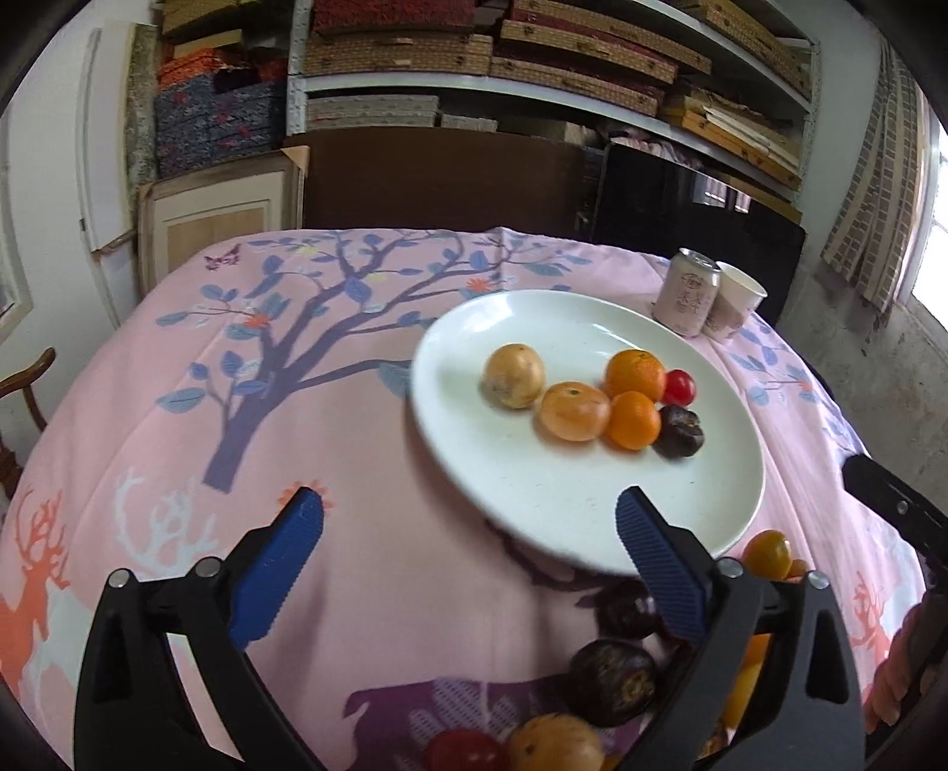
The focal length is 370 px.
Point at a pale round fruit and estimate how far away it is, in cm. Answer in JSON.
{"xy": [515, 373], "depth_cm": 22.3}
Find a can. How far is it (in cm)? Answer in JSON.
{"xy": [689, 290], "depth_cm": 33.2}
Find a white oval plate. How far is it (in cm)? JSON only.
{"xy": [548, 491], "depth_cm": 19.5}
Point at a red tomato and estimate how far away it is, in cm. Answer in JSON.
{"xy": [679, 384], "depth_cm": 25.0}
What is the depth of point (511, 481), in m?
0.196
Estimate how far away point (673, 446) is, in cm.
21.3
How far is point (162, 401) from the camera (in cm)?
20.6
